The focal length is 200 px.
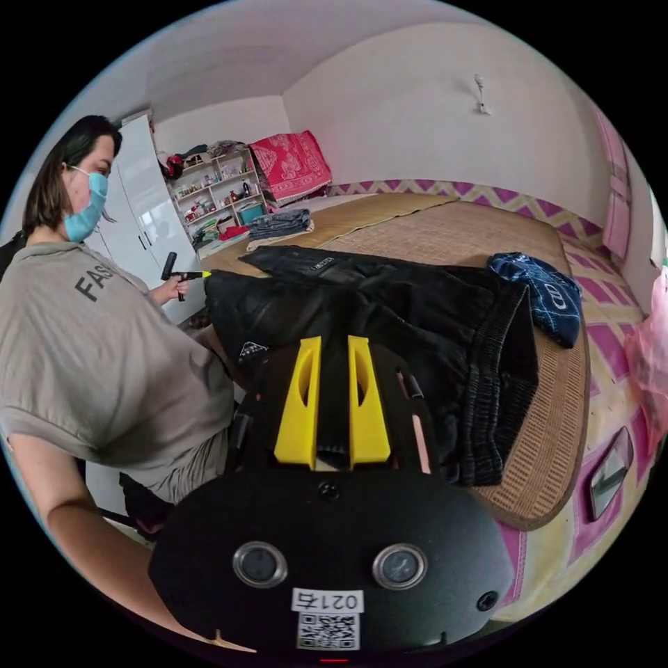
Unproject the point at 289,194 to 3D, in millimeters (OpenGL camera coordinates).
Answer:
(-663, 1962, -2227)

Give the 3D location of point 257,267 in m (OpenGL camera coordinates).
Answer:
(-0.322, 0.289, -0.731)

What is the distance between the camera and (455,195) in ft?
4.474

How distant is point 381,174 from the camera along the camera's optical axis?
1.784m

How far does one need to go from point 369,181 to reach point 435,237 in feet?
6.469

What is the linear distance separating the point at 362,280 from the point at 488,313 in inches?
11.71

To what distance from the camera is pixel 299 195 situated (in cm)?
230.1

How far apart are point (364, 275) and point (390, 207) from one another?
1080mm

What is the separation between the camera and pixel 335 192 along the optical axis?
2459 millimetres

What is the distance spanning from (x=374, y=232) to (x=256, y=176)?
2.525 m

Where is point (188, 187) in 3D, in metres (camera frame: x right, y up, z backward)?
(-1.947, 1.983, -1.679)

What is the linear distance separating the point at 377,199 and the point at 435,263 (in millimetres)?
1482

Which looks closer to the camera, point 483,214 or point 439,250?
point 439,250

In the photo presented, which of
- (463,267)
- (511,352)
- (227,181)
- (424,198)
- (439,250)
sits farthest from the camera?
(227,181)

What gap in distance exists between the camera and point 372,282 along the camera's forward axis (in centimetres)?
46.1

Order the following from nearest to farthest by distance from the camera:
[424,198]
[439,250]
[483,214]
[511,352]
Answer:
1. [511,352]
2. [439,250]
3. [483,214]
4. [424,198]

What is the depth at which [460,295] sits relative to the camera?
346mm

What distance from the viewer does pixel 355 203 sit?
1531 millimetres

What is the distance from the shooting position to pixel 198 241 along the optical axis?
1976 millimetres

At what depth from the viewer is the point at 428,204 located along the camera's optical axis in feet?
3.839

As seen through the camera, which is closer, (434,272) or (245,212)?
(434,272)

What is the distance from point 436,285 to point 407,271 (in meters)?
0.099

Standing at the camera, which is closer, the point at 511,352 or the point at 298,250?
the point at 511,352
